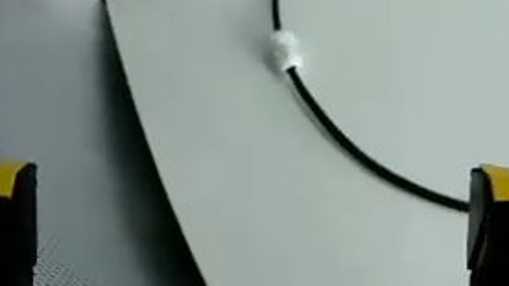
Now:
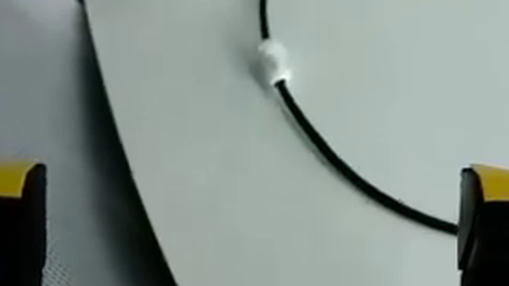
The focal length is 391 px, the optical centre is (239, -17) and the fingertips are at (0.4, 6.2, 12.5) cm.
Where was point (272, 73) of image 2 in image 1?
[284, 60]
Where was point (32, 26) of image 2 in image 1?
[54, 22]
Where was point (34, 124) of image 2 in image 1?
[54, 121]
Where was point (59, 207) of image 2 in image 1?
[76, 204]
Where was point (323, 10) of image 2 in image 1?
[331, 6]
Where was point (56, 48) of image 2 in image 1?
[77, 45]
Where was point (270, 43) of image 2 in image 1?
[281, 33]
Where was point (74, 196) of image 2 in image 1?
[92, 193]
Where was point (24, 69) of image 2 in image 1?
[46, 64]
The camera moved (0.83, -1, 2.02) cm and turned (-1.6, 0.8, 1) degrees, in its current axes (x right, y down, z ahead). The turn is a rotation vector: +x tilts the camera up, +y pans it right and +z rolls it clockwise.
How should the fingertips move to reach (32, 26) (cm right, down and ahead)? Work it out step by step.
Same point in image 1: (54, 22)
Lens distortion: too large to triangulate
Depth ≈ 30.7 cm
Right of the camera ≈ -18.1 cm
Down from the camera ≈ 3.8 cm
Offset = (right, down, depth) - fingertips = (-18.1, 3.8, 30.7) - (0.4, 6.2, 12.5) = (-18.5, -2.4, 18.2) cm
Is that point where the fingertips would close? no
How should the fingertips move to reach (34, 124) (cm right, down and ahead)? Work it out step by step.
Same point in image 1: (54, 121)
Lens distortion: too large to triangulate
Depth ≈ 23.8 cm
Right of the camera ≈ -14.6 cm
Down from the camera ≈ 10.1 cm
Offset = (right, down, depth) - fingertips = (-14.6, 10.1, 23.8) - (0.4, 6.2, 12.5) = (-15.0, 3.9, 11.3) cm
Is that point where the fingertips would close? no
